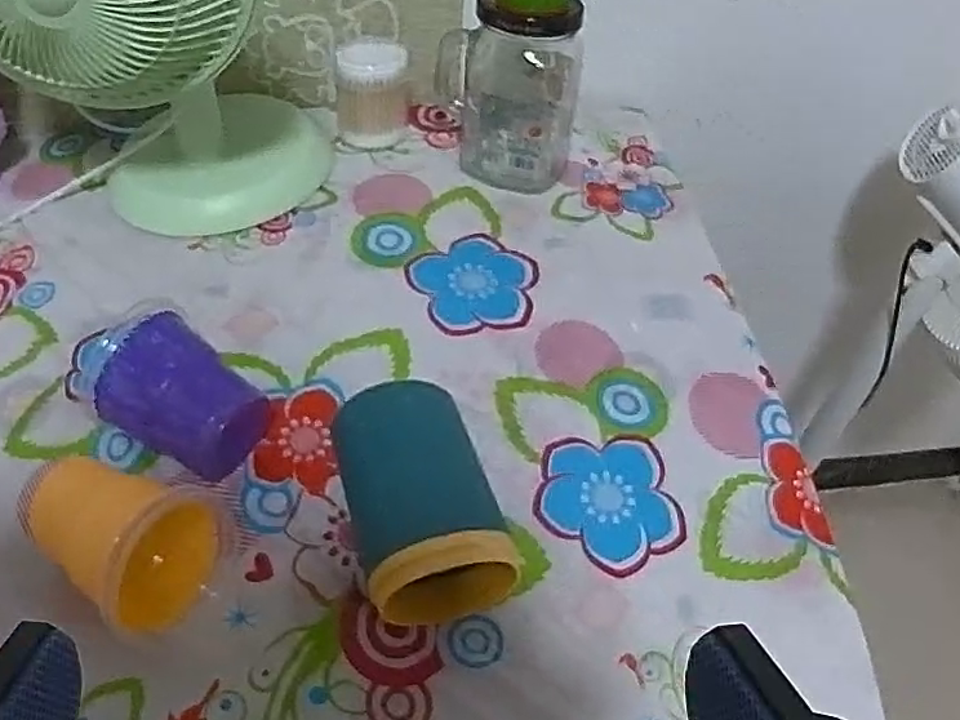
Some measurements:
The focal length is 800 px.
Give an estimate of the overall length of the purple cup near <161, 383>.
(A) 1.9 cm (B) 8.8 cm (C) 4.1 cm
B

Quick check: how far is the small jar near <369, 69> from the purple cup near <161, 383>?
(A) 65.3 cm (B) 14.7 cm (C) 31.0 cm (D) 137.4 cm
C

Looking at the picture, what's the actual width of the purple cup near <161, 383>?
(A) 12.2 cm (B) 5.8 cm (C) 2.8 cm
B

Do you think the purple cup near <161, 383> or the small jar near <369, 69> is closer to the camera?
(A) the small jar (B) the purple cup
B

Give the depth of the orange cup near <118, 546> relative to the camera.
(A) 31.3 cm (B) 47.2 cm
A

